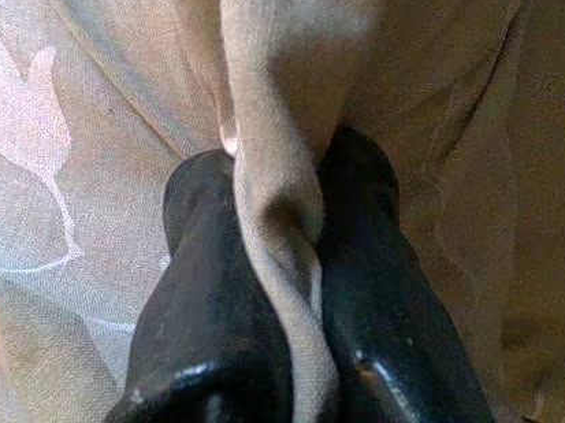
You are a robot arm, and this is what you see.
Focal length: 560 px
From the lens, point (374, 2) is about 6 cm away.
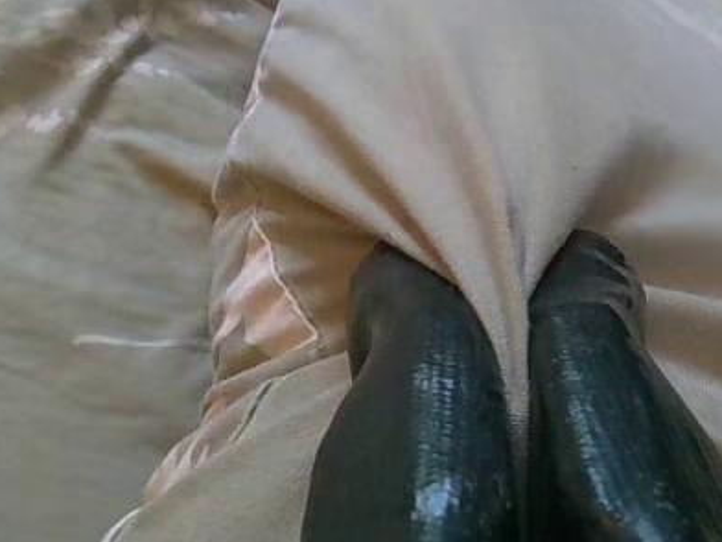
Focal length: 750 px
From the lens, point (457, 271) is about 8 cm away.
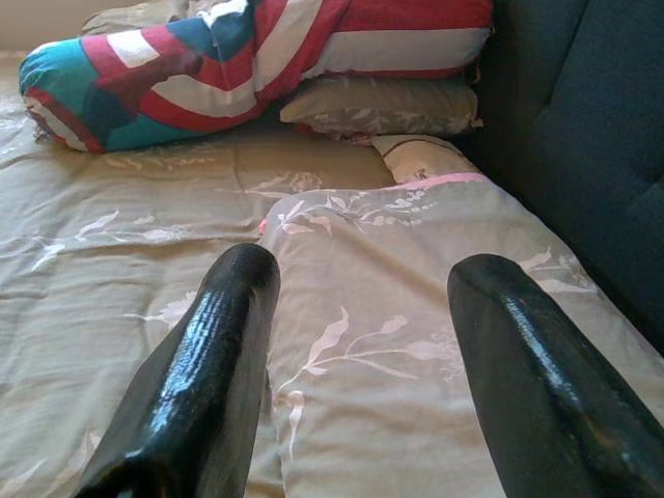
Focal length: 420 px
From the lens, point (138, 196) is about 73 cm away.
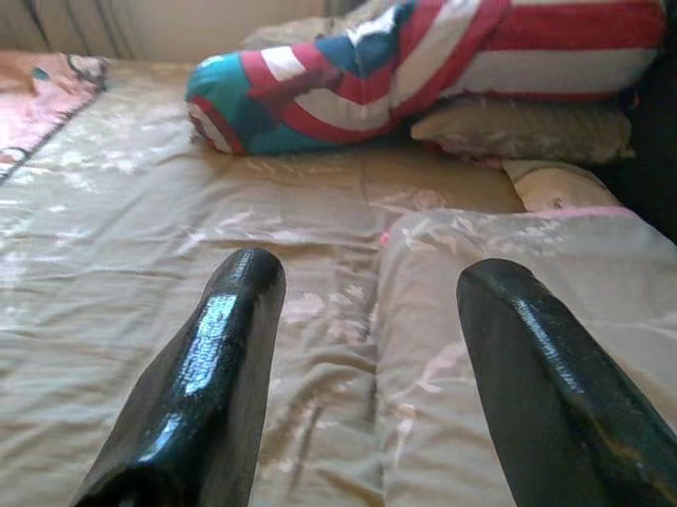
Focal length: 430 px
From the lens, point (113, 134) is about 95 cm away.
